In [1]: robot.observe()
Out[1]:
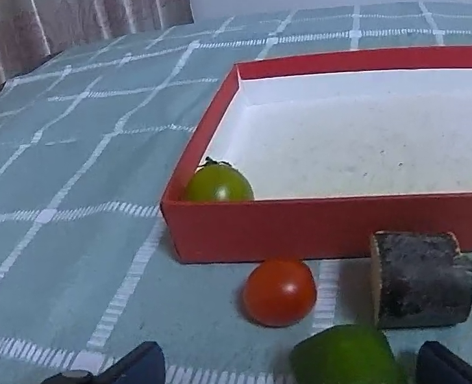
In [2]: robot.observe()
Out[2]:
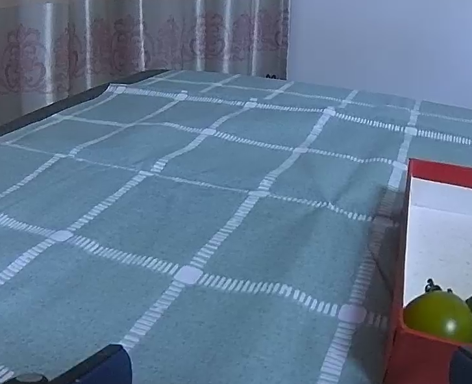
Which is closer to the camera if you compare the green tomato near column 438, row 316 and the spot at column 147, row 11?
The green tomato near column 438, row 316 is closer.
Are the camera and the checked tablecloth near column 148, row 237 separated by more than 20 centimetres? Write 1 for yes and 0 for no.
1
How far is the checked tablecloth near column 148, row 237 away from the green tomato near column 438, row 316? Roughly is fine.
Just about 17 centimetres.
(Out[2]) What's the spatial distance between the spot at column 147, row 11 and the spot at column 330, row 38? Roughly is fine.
It comes to 53 centimetres.
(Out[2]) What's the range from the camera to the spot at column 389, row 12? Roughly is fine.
112 centimetres from the camera.
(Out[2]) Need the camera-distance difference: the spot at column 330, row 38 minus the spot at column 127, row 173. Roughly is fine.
About 88 centimetres.
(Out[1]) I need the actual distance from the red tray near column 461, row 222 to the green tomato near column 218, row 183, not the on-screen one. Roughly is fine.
About 10 centimetres apart.
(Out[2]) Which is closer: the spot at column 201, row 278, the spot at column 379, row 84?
The spot at column 201, row 278.
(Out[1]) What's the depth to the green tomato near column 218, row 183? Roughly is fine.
Estimated at 21 centimetres.
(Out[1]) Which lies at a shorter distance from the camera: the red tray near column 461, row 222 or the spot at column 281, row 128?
The red tray near column 461, row 222 is the nearer one.
